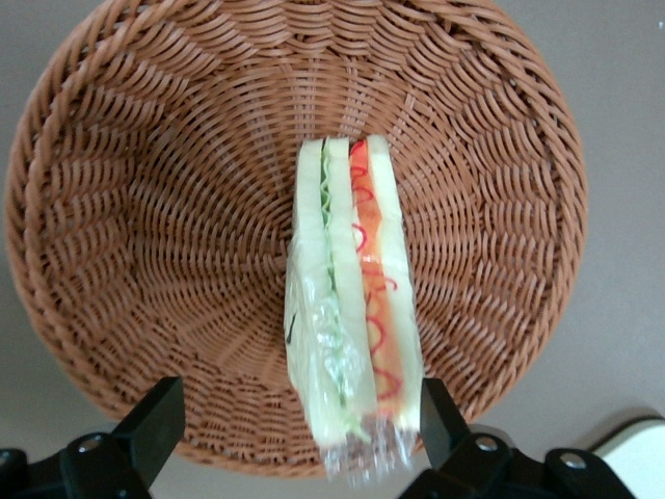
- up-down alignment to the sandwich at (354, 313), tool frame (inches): up 1.0
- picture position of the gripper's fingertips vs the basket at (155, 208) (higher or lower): lower
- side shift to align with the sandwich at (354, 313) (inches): right 0.8
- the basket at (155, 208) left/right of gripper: left
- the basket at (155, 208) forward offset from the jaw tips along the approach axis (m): 0.081
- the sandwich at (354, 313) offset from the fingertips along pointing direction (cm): 1.1
